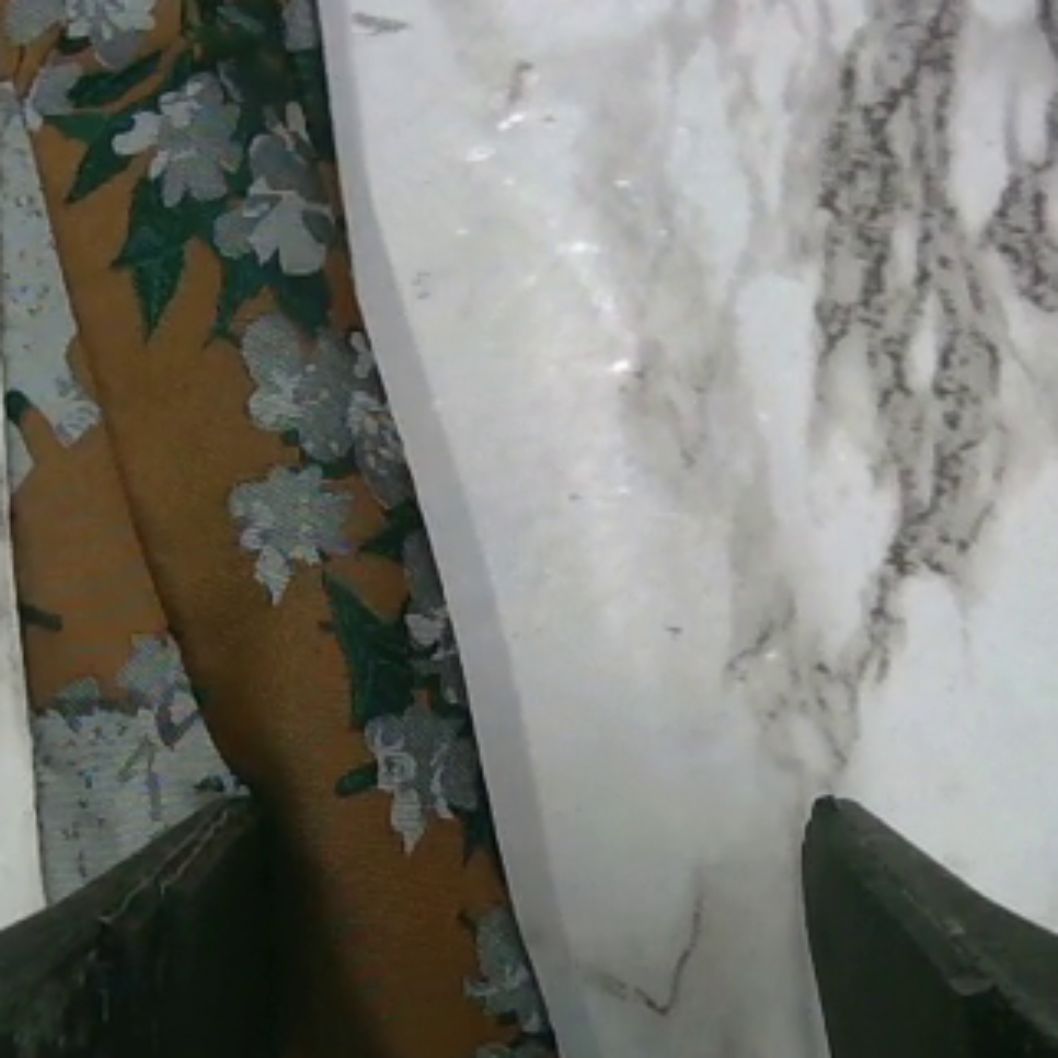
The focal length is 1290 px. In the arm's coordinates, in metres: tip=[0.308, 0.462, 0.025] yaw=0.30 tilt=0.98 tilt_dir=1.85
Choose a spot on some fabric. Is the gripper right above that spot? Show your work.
Fabric: at (221, 547)
Where the gripper would land: (535, 830)
Offset right in the image ~ -0.034 m
Offset up in the image ~ 0.032 m
Image right, in the arm's axes = (cos(yaw), sin(yaw)) = (cos(0.30), sin(0.30)) = (0.955, 0.296)
Image up, in the arm's axes = (-sin(yaw), cos(yaw)) = (-0.296, 0.955)
Move = offset right * image right + offset up * image up = -0.034 * (0.955, 0.296) + 0.032 * (-0.296, 0.955) = (-0.042, 0.020) m
New position = tip + move = (0.308, 0.462) + (-0.042, 0.020) = (0.266, 0.482) m
Length of the move = sqrt((-0.042)**2 + 0.020**2) = 0.047 m
Lined up (within 0.02 m)? 0.047 >= 0.02, so no
